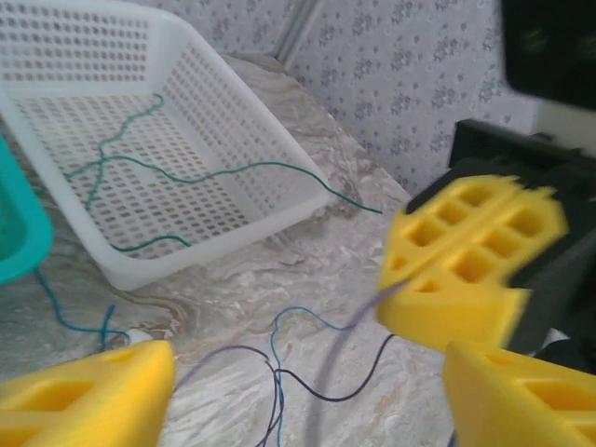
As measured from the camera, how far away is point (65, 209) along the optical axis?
24.1 centimetres

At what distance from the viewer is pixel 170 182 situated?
43.5 centimetres

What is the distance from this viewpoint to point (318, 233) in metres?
0.524

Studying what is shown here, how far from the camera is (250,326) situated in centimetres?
37.8

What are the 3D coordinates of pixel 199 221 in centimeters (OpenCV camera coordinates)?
(-11.8, -0.3, 42.0)

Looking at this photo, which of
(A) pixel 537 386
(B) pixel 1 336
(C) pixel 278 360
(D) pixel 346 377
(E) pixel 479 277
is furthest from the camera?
(D) pixel 346 377

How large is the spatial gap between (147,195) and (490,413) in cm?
40.1

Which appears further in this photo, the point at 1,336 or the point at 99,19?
the point at 99,19

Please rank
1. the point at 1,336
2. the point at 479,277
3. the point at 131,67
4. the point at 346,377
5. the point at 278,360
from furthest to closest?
the point at 131,67, the point at 346,377, the point at 278,360, the point at 1,336, the point at 479,277

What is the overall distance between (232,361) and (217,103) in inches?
12.58

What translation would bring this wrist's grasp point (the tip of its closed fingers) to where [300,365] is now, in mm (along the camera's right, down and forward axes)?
(-4, 112, 285)

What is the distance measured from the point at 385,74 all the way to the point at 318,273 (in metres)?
0.498

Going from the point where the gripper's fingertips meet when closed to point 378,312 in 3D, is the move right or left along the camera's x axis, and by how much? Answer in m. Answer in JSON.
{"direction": "right", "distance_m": 0.023}

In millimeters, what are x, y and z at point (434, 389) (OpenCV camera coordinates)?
(163, 205, 449)

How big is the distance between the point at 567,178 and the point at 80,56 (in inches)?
19.96

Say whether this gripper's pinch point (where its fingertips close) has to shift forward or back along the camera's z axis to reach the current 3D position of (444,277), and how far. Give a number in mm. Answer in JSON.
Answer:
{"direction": "forward", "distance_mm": 17}

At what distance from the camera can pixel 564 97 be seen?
11.8 cm

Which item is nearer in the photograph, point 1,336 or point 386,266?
point 386,266

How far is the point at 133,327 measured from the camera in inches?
12.56

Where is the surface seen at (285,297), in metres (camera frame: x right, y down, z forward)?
(-0.020, 0.085, 0.423)

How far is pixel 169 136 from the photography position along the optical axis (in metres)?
0.483

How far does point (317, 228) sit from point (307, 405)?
0.800 ft

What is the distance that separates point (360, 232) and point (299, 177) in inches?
7.44

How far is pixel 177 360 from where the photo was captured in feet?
1.051

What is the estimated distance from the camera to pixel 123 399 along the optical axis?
71 millimetres

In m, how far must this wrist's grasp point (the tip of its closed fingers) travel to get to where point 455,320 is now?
0.047

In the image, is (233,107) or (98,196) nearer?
(98,196)
